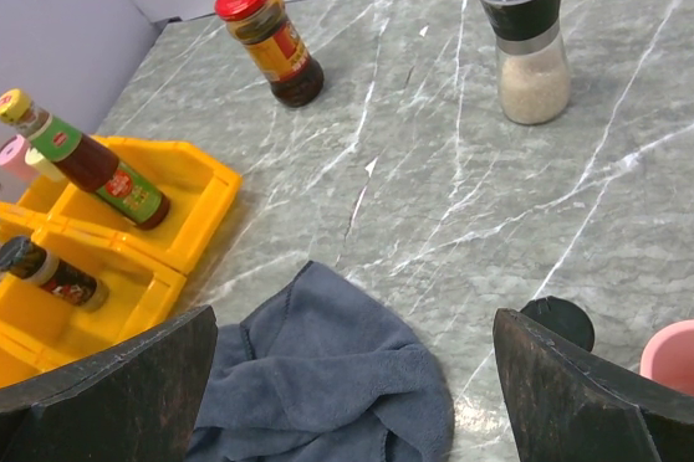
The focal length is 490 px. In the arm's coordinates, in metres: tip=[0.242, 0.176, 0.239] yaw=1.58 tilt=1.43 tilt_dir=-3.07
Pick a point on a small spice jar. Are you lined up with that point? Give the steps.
Small spice jar: at (250, 6)
Spot straight below the gripper: (496, 447)
Offset right in the image ~ -0.160 m
Offset up in the image ~ 0.396 m
Image right, in the arm's axes = (cos(yaw), sin(yaw)) = (cos(1.58), sin(1.58)) = (-0.009, 1.000)
Image up, in the arm's axes = (-sin(yaw), cos(yaw)) = (-1.000, -0.009)
Move = offset right * image right + offset up * image up = -0.160 * (-0.009, 1.000) + 0.396 * (-1.000, -0.009) = (-0.395, -0.164) m
New position = tip + move = (0.242, 0.176) + (-0.395, -0.164) = (-0.153, 0.012) m
Distance to move = sqrt((-0.395)**2 + (-0.164)**2) = 0.428 m
Lined up (within 0.02 m)? 0.428 >= 0.02, so no
